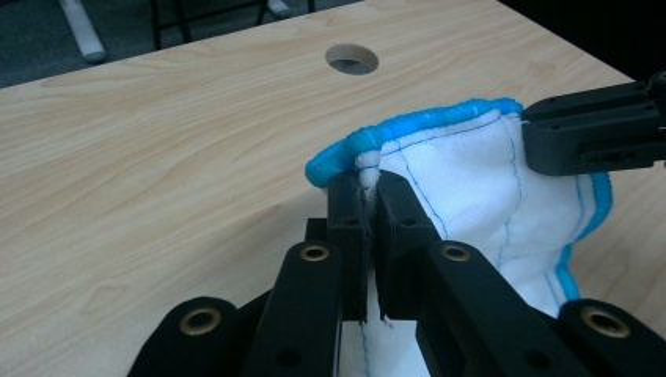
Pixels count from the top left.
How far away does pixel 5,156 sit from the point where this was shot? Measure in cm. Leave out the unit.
21.3

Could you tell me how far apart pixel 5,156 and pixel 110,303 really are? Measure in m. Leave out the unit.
0.130

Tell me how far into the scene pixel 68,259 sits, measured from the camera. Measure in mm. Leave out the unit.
179

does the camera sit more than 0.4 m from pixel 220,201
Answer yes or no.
no

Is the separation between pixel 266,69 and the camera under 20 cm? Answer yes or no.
no

